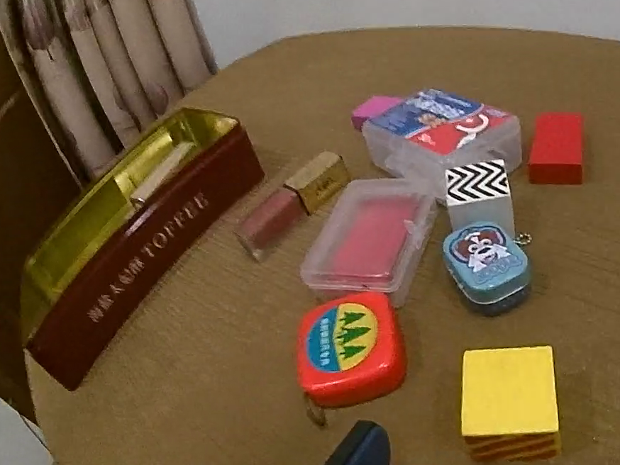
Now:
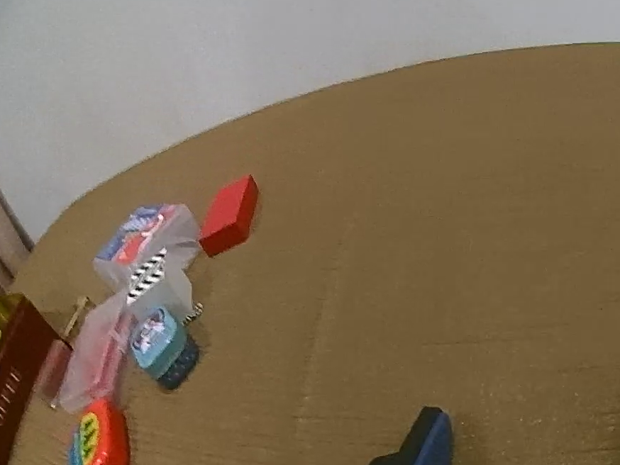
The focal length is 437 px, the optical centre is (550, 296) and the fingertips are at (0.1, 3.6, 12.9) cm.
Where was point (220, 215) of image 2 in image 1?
[557, 147]
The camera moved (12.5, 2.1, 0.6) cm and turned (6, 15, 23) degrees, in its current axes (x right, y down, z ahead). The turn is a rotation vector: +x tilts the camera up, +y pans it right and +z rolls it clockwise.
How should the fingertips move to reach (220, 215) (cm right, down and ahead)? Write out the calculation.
In image 1: (557, 147)
Lens distortion: too large to triangulate
Depth ≈ 20.7 cm
Right of the camera ≈ -20.3 cm
Down from the camera ≈ -5.0 cm
From the fingertips = (right, down, depth) − fingertips = (-20.3, -5.0, 20.7) − (0.1, 3.6, 12.9) = (-20.4, -8.6, 7.8) cm
Between the fingers? no
